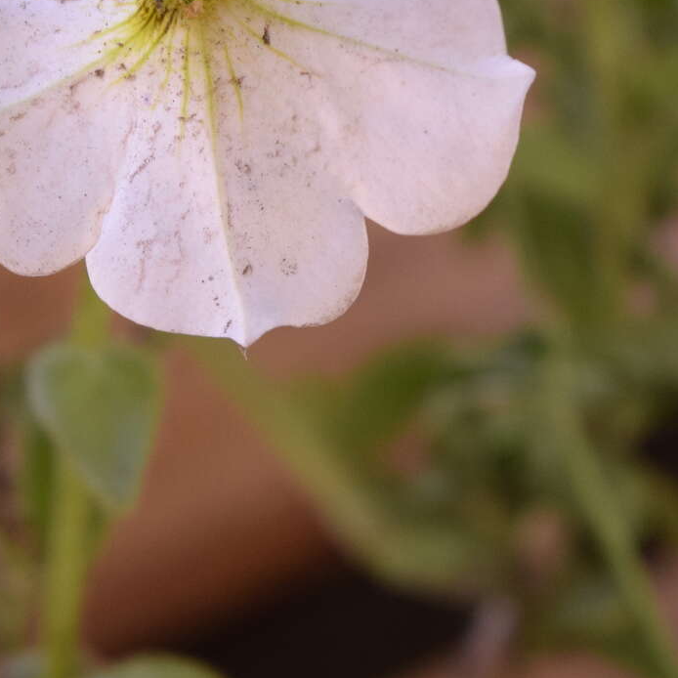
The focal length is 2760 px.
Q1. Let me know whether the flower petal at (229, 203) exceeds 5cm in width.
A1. No

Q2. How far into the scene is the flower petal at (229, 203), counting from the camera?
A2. 23.0cm

